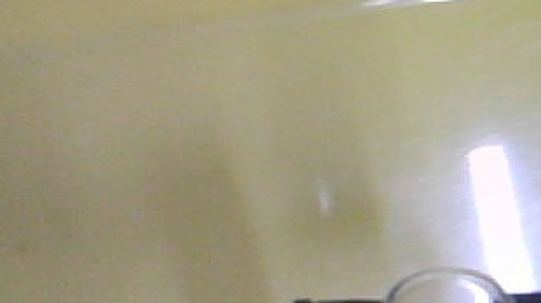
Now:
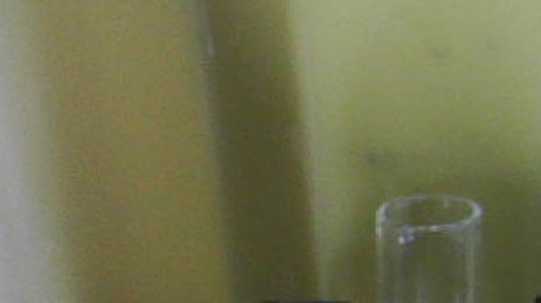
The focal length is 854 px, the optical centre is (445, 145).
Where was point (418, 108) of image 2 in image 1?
[9, 294]
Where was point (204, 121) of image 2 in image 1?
out of view
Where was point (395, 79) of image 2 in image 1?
out of view
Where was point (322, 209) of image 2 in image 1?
out of view
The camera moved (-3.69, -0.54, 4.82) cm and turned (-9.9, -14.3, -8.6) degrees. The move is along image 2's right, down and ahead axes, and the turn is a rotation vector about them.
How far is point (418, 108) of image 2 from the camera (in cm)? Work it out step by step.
Same point in image 1: (9, 294)
Lens distortion: small
With the camera's turn undone = (9, 294) rotated by (9.9, 14.3, 8.6) degrees = (249, 93)
Parallax in x = 249 - 418 = -169 px
Pixels from centre = 249 - 445 = -196 px
Depth = (focal length * move right - pixels from centre * move ahead) / parallax = (854 * (-3.69) - (-196) * 4.82) / (-169) = (-3151.26 - (-944.72)) / (-169) = -2206.54 / (-169) = 13.1 cm
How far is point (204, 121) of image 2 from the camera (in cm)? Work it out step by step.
Same point in image 1: out of view, so can't triangulate
Depth by eye ≈ 13.1 cm
